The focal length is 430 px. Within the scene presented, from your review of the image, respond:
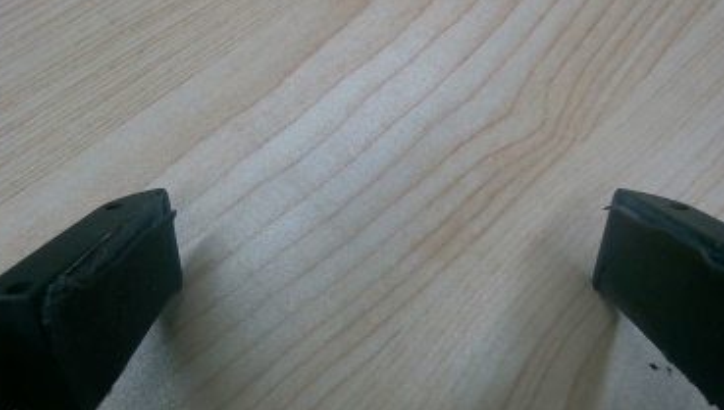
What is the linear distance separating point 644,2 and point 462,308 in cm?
11.2

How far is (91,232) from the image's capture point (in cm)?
6.2

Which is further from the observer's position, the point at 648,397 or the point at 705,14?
the point at 705,14

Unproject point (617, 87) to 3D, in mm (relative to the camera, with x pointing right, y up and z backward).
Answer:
(70, 32, -118)

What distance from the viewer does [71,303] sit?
5.1 centimetres

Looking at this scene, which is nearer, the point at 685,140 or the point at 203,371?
the point at 203,371

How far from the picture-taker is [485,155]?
109mm

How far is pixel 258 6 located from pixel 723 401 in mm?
138

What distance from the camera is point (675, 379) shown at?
89 mm

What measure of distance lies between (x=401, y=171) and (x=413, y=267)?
0.081ft

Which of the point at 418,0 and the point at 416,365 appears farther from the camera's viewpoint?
the point at 418,0

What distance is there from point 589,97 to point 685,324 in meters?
0.070

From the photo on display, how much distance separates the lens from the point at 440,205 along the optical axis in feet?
0.338

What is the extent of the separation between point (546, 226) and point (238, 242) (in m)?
0.073

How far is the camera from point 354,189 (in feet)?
0.343

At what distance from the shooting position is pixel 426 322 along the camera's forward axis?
92 mm

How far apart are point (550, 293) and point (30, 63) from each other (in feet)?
0.490

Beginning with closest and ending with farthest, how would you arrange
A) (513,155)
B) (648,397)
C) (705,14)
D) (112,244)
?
(112,244), (648,397), (513,155), (705,14)

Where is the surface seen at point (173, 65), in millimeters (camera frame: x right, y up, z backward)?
(-53, 39, -118)

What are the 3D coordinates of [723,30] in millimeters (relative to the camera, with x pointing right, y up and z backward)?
(106, 51, -127)

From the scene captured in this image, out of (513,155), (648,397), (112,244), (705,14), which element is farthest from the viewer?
(705,14)

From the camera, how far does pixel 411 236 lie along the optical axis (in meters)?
0.100

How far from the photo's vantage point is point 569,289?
96 millimetres
